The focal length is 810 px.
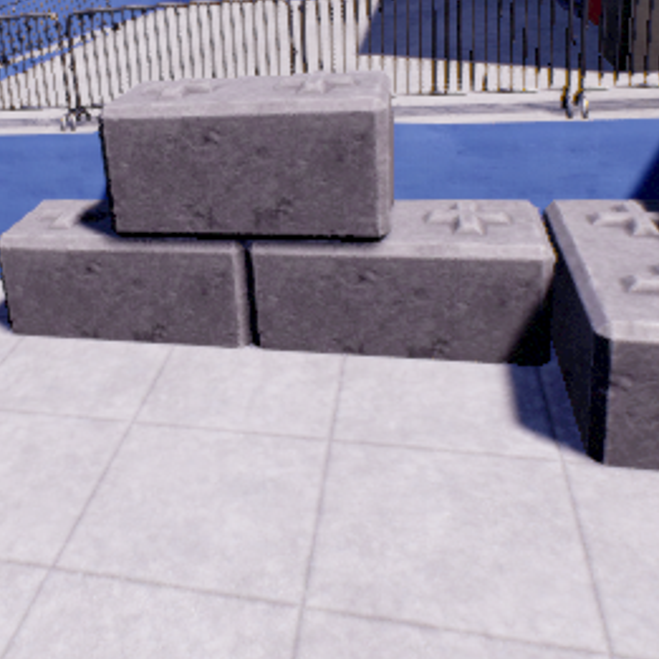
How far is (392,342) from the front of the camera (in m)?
5.90

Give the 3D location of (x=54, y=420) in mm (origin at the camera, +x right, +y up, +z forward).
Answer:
(-1817, -591, 5247)

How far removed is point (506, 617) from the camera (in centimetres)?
406

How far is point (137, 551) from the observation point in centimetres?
428

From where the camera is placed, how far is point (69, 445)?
5.02 metres

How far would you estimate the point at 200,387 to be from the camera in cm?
560

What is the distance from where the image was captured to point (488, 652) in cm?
389

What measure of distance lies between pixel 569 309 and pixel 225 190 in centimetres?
226

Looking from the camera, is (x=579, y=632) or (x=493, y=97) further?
(x=493, y=97)

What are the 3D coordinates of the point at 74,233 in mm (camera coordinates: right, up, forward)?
(-1945, 719, 5896)

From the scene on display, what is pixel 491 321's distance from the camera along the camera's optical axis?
18.9ft

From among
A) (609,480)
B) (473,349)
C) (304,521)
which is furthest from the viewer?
(473,349)

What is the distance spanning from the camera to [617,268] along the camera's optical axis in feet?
17.0

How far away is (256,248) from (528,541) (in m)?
2.44

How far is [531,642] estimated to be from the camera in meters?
3.95

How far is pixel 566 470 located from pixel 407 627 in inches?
56.6

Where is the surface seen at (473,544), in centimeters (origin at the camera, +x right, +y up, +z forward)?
(63, -99, 443)

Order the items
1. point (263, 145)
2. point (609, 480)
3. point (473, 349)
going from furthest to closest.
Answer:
point (473, 349), point (263, 145), point (609, 480)

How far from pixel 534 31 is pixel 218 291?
5839 millimetres

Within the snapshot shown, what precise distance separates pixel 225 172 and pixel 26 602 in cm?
287

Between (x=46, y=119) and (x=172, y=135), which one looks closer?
(x=172, y=135)

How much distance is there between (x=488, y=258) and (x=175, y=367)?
88.4 inches

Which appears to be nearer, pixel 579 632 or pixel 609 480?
pixel 579 632
